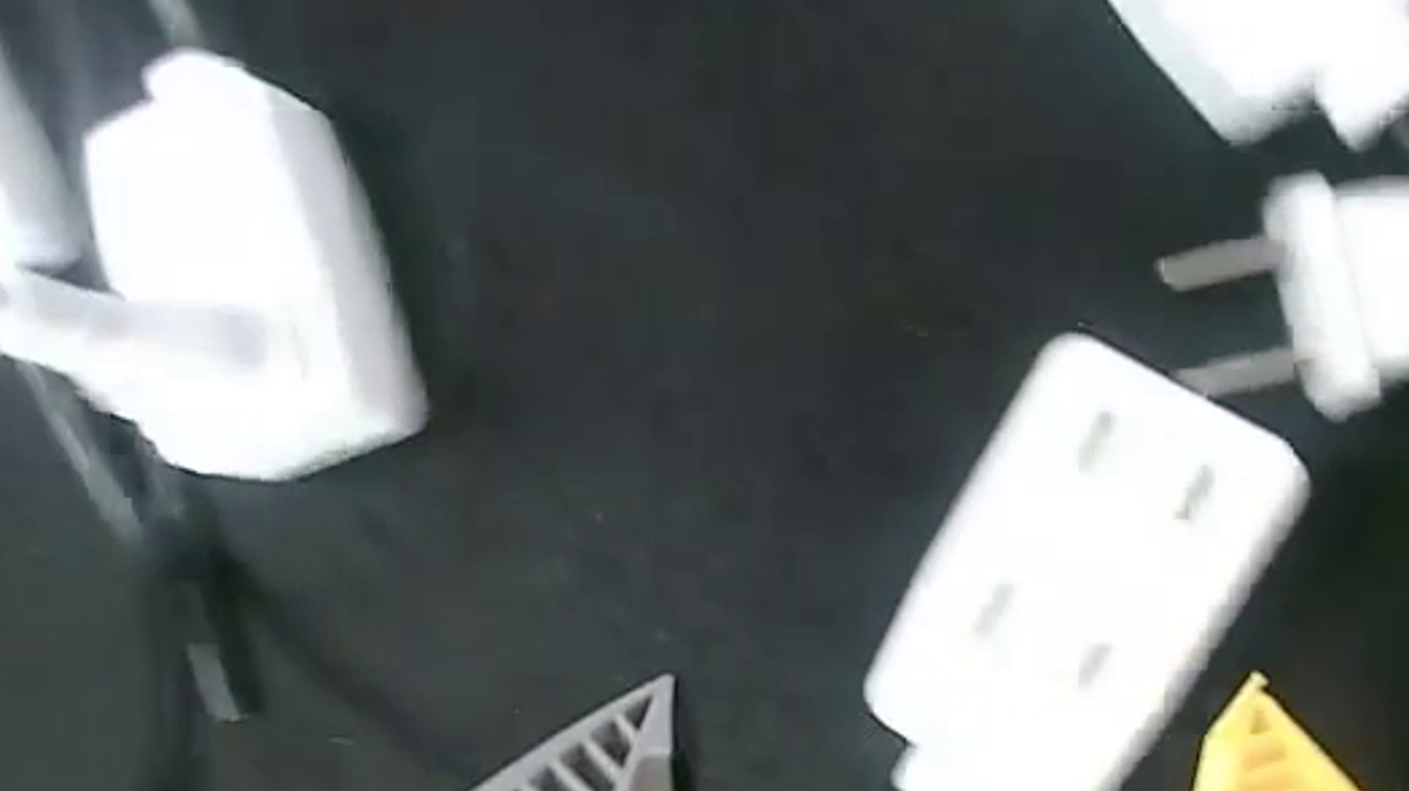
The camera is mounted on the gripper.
**Question:** Before I do anything, I need to know how wide the white two-slot outlet socket is. [cm] Round it.
**Answer:** 3

**Question:** What is the distance between the camera and the white two-slot outlet socket? [cm] Round it.
**Answer:** 14

**Question:** What does the white two-slot outlet socket measure lengthwise? [cm] Round it.
**Answer:** 5

